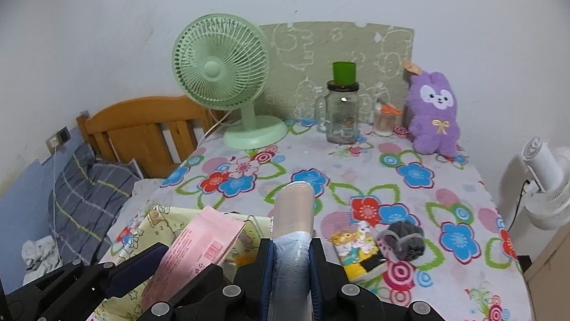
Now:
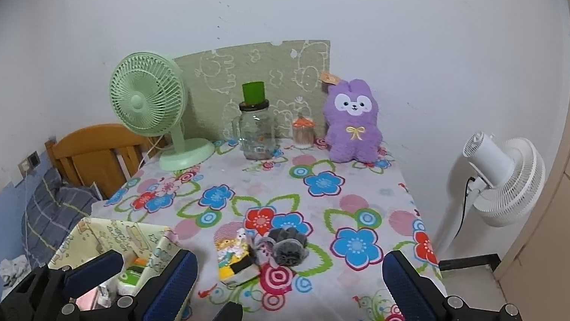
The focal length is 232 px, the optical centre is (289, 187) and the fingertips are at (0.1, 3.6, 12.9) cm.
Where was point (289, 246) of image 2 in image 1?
[417, 241]
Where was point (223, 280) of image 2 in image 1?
[353, 278]
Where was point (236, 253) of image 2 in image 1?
[363, 249]
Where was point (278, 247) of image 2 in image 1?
[404, 242]
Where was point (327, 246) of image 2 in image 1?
[436, 240]
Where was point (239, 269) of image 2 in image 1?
[372, 266]
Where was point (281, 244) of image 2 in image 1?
[408, 239]
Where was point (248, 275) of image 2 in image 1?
[378, 272]
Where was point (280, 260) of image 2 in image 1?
[406, 255]
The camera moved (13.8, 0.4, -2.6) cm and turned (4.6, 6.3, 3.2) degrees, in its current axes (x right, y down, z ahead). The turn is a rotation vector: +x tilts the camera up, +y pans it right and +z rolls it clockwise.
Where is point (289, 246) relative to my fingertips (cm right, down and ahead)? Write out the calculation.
Same point in image 1: (417, 241)
Lens distortion: too large to triangulate
Estimated depth ≈ 29.4 cm
Right of the camera ≈ 0.1 cm
Down from the camera ≈ 7.7 cm
From the fingertips = (right, down, depth) − fingertips = (0.1, 7.7, 29.4) − (0.1, 3.6, 12.9) = (0.0, 4.1, 16.5) cm
Between the fingers? no
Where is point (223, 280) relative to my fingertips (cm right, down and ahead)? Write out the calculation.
Same point in image 1: (353, 278)
Lens distortion: too large to triangulate
Estimated depth ≈ 27.1 cm
Right of the camera ≈ -8.3 cm
Down from the camera ≈ 11.8 cm
From the fingertips = (right, down, depth) − fingertips = (-8.3, 11.8, 27.1) − (0.1, 3.6, 12.9) = (-8.4, 8.2, 14.2) cm
Between the fingers? no
